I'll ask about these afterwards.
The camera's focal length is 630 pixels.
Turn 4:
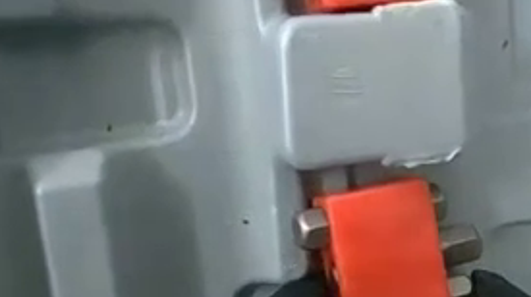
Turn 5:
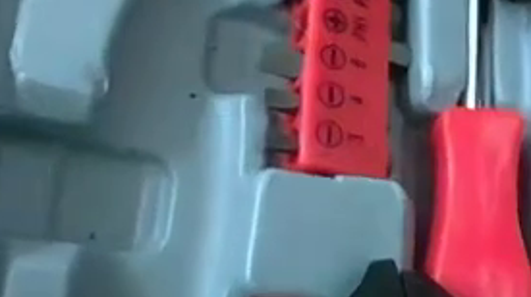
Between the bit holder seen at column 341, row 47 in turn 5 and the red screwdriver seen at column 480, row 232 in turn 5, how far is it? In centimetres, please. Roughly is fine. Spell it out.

Four centimetres

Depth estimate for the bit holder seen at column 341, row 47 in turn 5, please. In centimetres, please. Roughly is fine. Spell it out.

Twelve centimetres

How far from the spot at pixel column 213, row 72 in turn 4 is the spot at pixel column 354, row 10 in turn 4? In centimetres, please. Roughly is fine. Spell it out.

Two centimetres

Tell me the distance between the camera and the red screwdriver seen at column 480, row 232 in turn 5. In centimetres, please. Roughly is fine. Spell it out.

Eleven centimetres

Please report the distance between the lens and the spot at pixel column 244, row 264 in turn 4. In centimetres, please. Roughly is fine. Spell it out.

Ten centimetres

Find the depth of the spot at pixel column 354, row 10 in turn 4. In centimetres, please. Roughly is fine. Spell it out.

Nine centimetres

